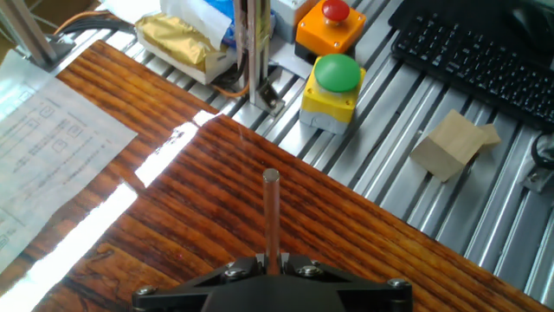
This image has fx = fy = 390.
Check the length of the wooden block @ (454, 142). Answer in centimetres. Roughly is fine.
About 8 cm.
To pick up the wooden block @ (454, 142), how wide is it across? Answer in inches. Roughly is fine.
roughly 2 in
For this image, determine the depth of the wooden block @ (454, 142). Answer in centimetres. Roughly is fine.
The depth is 50 cm.
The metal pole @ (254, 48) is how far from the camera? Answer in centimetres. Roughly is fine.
Its depth is about 47 cm.
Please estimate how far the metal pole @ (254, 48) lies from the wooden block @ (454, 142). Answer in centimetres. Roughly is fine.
Estimated: 28 cm.
